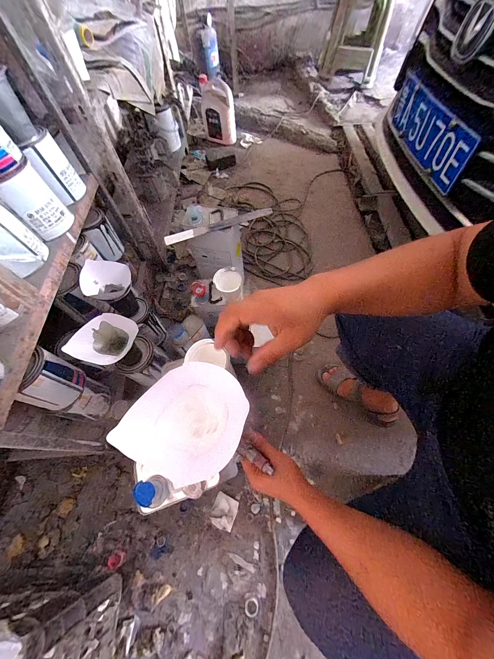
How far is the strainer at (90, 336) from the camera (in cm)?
53.3
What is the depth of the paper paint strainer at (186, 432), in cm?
25.4
